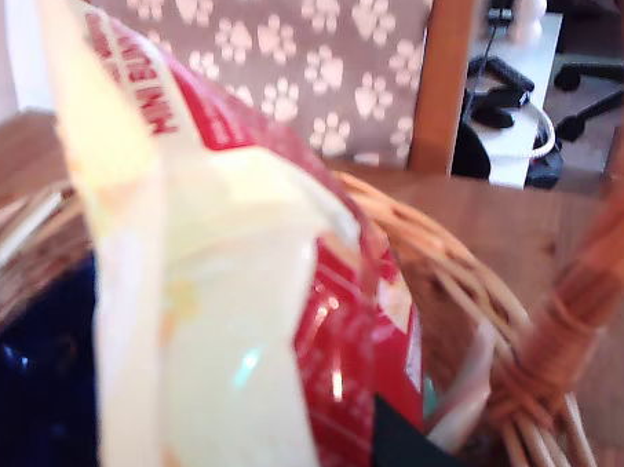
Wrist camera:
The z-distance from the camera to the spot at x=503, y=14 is 66 in.
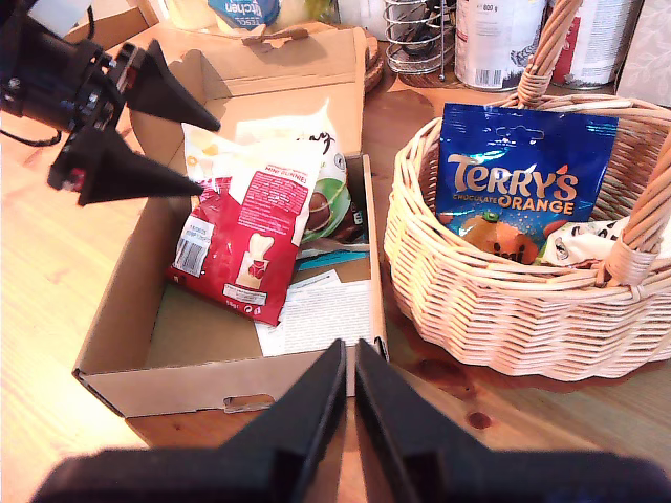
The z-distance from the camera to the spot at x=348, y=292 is 16 in.
